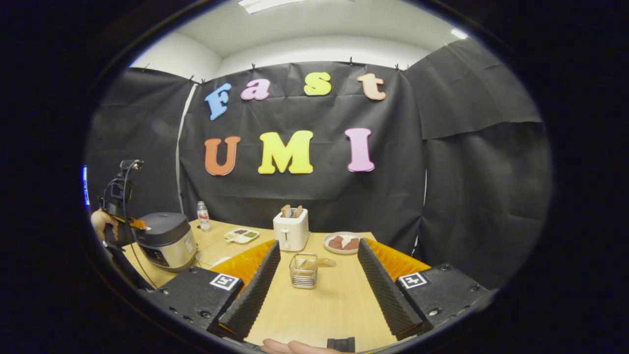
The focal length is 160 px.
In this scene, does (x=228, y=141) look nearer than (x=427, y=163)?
No

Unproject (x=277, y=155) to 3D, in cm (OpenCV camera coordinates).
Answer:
(-24.7, -18.2, 97.5)

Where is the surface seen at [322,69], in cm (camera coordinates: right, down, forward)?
(5.3, -102.2, 97.6)

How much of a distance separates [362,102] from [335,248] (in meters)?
1.03

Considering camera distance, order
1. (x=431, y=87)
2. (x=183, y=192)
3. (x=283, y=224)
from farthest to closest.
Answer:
(x=183, y=192), (x=431, y=87), (x=283, y=224)

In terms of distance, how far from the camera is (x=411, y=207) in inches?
34.60

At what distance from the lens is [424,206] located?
84.9 cm

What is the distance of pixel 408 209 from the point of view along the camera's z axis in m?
0.88

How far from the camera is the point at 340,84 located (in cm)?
96.9

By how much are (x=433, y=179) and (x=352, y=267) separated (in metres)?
0.77

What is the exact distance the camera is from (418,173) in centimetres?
87.0

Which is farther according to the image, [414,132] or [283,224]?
[414,132]

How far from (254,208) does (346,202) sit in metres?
0.59

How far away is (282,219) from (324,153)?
0.52m

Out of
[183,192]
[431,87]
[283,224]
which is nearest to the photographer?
[283,224]

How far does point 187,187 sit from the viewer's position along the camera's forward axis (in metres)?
0.98

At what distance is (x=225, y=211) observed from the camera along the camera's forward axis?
96.8 cm

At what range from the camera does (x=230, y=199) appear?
38.11 inches

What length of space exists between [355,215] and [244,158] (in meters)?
0.83

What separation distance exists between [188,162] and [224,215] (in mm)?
589

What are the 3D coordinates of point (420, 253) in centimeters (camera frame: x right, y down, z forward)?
(73.5, 58.1, 81.0)

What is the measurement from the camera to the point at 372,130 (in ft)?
2.96
